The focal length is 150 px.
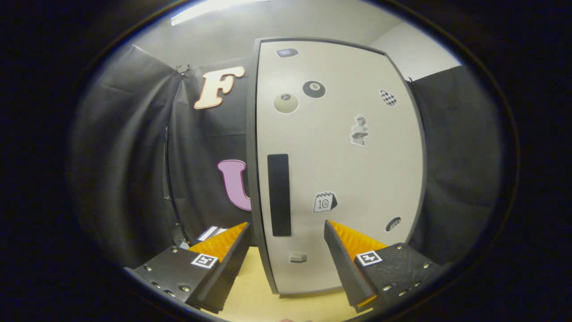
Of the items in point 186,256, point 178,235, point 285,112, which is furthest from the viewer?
point 178,235

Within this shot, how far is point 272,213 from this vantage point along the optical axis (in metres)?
0.23

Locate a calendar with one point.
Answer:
(324, 202)

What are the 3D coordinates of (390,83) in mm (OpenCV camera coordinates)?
(233, -219, 223)

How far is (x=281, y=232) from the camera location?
237 mm

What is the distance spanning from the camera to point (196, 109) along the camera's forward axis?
0.64m

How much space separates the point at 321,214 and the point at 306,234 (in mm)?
53

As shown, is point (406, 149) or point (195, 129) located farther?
point (195, 129)

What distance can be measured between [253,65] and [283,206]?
0.32 m

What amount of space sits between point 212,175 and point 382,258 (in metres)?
0.76

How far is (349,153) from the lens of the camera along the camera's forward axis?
0.754 ft

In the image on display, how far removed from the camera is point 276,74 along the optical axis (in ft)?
0.74

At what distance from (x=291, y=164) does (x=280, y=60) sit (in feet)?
0.81

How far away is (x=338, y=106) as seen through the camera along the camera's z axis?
0.740ft

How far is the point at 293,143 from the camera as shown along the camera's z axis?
0.23 metres

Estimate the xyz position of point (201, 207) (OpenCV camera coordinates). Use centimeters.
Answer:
(-47.8, 25.3, 66.8)

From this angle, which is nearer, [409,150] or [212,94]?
[409,150]

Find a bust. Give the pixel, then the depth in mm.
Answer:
(359, 130), 227 mm

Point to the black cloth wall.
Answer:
[134, 147]

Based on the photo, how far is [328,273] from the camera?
0.26 meters
